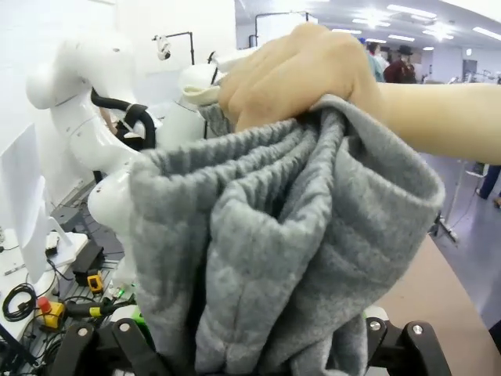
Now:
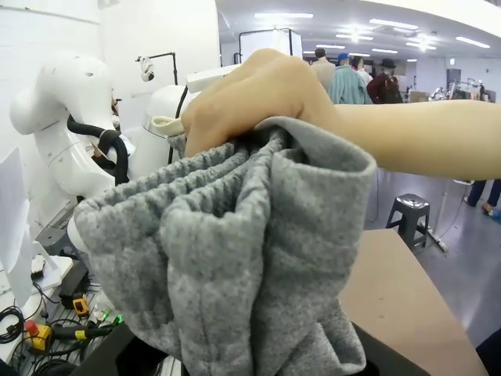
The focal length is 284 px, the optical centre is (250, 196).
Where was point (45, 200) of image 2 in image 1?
[57, 179]
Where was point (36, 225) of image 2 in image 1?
[49, 203]
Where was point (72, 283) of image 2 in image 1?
[86, 261]
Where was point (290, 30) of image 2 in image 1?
[307, 14]
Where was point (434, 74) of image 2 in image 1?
[450, 63]
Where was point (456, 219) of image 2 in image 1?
[468, 211]
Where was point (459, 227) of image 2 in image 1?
[471, 219]
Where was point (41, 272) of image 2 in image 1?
[55, 249]
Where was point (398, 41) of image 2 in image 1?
[415, 28]
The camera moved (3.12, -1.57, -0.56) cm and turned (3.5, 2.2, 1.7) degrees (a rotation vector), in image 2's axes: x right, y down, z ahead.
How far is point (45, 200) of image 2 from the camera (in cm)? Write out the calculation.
In image 1: (57, 179)
Lens distortion: too large to triangulate
Depth ≈ 265.2 cm
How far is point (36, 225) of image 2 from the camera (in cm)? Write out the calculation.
In image 1: (49, 203)
Lens distortion: too large to triangulate
Depth ≈ 247.8 cm
